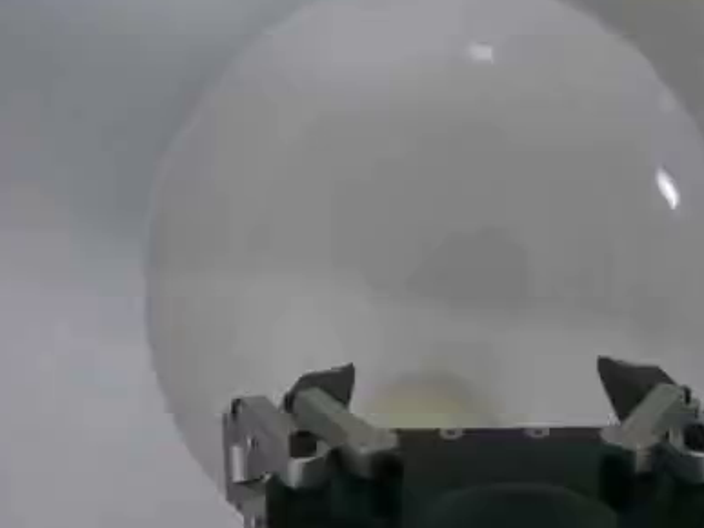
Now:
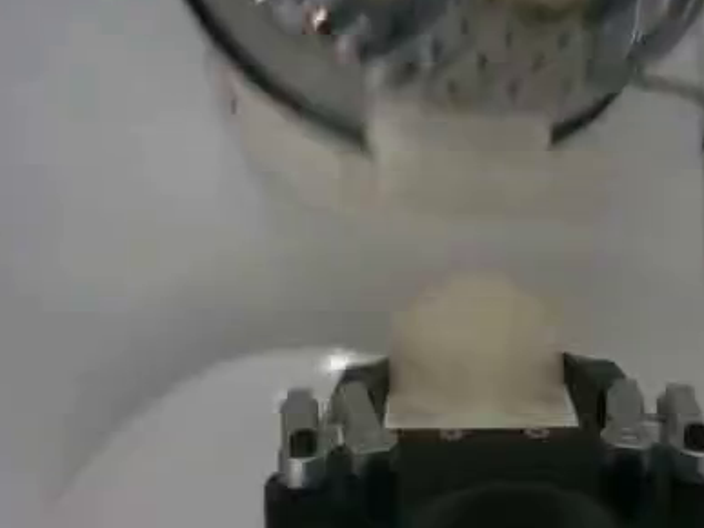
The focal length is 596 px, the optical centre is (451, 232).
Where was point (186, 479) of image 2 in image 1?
[331, 120]
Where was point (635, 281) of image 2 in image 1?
out of view
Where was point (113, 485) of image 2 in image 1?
[252, 105]
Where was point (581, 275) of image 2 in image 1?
out of view
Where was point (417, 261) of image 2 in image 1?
out of view
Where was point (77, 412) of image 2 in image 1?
[207, 30]
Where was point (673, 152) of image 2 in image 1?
out of view
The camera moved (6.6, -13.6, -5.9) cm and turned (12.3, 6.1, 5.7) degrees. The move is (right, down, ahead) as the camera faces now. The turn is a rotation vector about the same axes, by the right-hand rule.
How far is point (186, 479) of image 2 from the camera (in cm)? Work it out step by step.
In image 1: (331, 120)
Lens distortion: small
Without the rotation = (331, 120) rotated by (-12.3, -6.1, -5.7) degrees = (261, 264)
Shift in y = 264 - 479 = -215 px
Pixels from centre = 264 - 232 = 32 px
Depth = (focal length * move down - pixels from centre * move ahead) / shift = (596 * (-13.6) - 32 * (-5.9)) / (-215) = (-8105.6 - (-188.8)) / (-215) = -7916.8 / (-215) = 36.8 cm
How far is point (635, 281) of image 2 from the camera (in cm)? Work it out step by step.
In image 1: out of view, so can't triangulate
Depth by eye ≈ 48.8 cm
